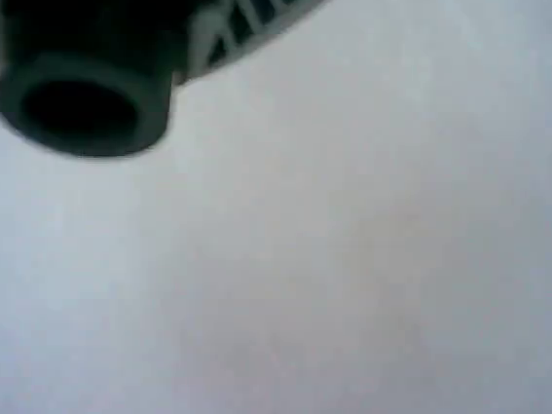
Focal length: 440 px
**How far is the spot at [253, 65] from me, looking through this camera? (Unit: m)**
0.212 meters or so.

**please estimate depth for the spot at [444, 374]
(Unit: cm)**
Looks like 22.3 centimeters.

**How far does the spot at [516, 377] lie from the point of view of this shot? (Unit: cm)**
21.5 centimeters.

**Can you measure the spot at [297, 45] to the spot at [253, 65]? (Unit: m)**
Close to 0.023 meters.

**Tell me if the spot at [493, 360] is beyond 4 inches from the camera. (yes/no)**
yes

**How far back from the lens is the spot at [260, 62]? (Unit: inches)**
Approximately 8.3 inches.

